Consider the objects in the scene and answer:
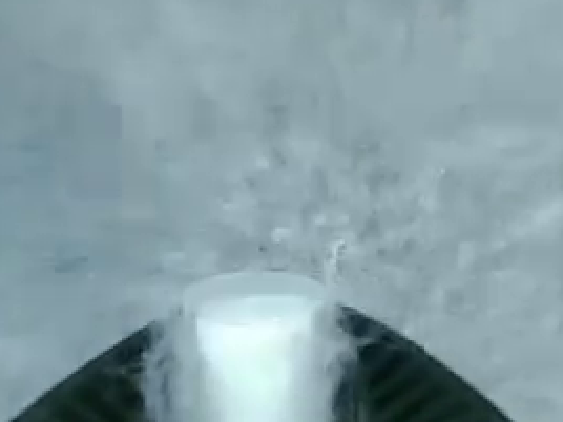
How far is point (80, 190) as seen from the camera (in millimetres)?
172

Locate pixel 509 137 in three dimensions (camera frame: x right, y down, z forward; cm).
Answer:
(3.9, -1.3, 16.3)

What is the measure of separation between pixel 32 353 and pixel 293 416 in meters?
0.074

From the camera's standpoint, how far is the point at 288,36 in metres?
0.162

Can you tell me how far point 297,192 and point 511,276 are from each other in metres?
0.041

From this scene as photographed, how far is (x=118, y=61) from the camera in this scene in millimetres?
165

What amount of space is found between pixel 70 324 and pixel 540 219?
0.289 ft

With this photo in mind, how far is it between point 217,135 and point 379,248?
3.5cm

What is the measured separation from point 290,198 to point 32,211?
48 mm

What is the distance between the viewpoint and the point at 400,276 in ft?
0.560

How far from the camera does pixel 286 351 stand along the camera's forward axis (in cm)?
12.3

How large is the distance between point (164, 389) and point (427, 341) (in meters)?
0.065

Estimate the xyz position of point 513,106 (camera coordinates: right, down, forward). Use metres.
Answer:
(0.039, -0.018, 0.162)

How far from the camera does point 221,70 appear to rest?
16.4 centimetres

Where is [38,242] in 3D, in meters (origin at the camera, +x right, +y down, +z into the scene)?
(-0.045, 0.006, 0.175)

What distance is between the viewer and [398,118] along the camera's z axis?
0.538 feet

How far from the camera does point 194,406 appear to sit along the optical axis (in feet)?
0.410

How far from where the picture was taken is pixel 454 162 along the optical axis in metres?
0.165
